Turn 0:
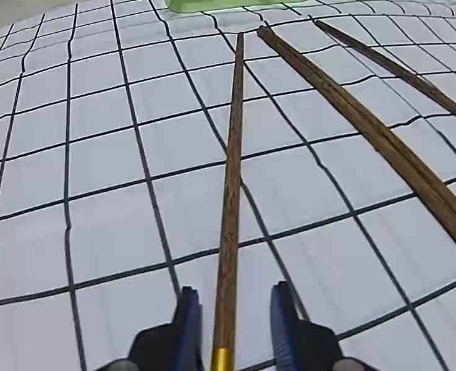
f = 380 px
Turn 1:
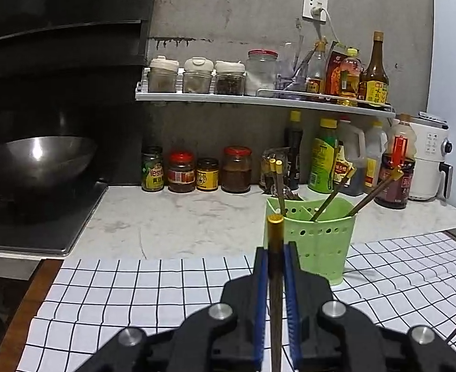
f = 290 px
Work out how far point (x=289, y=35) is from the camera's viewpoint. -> 82.5 centimeters
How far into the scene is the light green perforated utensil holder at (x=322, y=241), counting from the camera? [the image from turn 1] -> 42.0 centimeters
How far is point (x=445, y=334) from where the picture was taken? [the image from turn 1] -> 29.4 centimeters
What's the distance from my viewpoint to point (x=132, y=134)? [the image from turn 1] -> 83.7 centimeters
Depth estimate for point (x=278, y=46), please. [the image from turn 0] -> 26.7 centimeters
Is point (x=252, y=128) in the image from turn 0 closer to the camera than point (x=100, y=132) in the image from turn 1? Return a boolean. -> true
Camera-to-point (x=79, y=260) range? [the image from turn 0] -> 14.4 centimeters
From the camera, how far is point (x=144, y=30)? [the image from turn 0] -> 29.6 centimeters
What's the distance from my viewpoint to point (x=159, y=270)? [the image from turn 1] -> 48.1 centimeters
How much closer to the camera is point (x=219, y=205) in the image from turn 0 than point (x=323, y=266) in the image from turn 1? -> 27.5 centimeters
